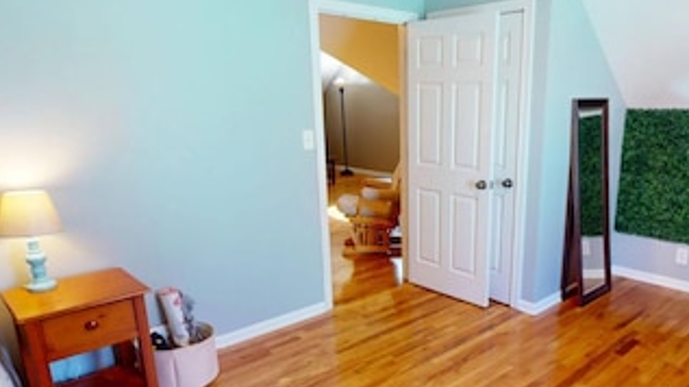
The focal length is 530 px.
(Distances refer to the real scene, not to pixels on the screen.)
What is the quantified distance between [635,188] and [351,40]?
3123 mm

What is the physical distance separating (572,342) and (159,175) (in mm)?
2495

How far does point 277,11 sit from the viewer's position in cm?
317

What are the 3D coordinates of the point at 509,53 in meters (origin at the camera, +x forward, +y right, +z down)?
(3.28, 1.05, -0.86)

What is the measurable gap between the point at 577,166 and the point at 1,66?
123 inches

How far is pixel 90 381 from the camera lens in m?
2.72

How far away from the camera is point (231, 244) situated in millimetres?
3193

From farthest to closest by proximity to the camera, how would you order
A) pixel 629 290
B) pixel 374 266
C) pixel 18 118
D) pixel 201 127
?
pixel 374 266 → pixel 629 290 → pixel 201 127 → pixel 18 118

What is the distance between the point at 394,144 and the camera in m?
9.07

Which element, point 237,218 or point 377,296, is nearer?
point 237,218

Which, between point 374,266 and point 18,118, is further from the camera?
point 374,266

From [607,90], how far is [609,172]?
0.67 m

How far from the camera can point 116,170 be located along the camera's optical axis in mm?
2816

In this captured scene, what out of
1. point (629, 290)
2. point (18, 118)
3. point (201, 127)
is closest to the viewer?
point (18, 118)

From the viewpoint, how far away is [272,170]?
10.8ft

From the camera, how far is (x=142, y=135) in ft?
9.42

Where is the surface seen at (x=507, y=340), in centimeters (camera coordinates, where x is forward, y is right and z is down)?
(306, 101, 90)

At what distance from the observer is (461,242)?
365 centimetres

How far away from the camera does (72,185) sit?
2.71m

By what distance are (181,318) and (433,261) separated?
73.1 inches

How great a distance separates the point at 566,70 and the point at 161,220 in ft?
8.32

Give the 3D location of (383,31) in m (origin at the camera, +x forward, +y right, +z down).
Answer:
(5.16, 0.42, -1.49)

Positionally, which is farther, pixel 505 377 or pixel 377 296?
pixel 377 296
